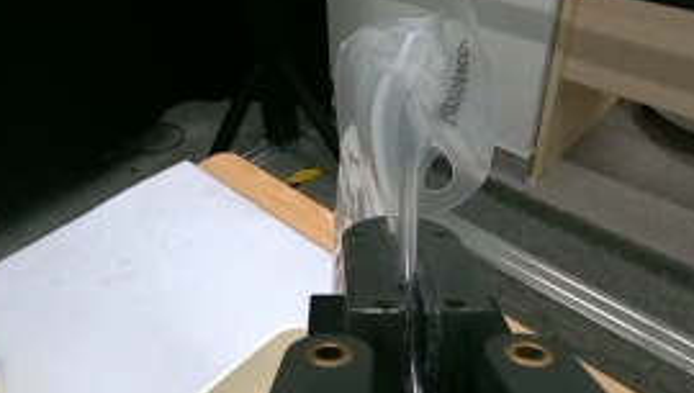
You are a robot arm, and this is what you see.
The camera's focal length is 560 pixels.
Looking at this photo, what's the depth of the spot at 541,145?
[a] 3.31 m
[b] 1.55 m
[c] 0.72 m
[b]

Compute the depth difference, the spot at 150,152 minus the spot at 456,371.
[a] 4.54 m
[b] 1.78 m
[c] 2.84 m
[b]

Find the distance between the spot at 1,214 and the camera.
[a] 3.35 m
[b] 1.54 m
[b]

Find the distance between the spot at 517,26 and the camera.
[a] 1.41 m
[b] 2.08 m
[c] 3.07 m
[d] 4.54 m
[a]

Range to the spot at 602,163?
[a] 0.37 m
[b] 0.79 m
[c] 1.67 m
[c]

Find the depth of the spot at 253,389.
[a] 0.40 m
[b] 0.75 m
[a]

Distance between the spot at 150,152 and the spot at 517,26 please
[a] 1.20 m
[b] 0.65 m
[a]

